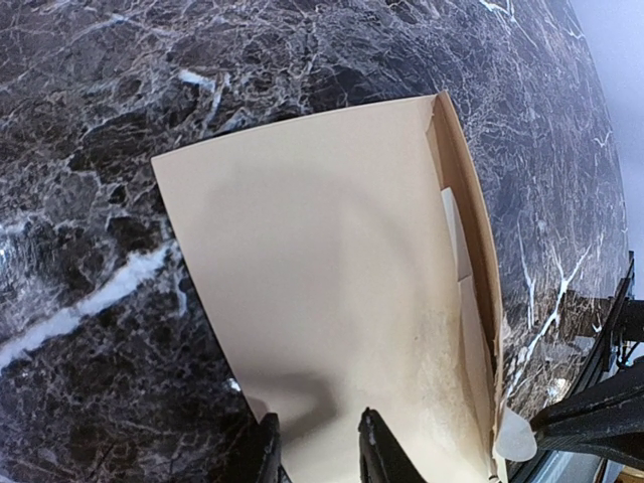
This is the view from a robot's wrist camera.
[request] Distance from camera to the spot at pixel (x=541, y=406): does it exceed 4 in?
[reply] Yep.
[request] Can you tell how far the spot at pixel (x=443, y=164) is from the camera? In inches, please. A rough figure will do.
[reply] 5
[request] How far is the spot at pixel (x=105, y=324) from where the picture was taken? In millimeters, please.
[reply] 74
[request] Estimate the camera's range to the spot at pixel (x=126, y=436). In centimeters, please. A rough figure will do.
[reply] 7
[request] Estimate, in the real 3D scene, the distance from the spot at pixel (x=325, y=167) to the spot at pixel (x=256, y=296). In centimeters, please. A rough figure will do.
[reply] 4
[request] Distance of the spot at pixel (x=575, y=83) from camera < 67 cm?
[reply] Yep.
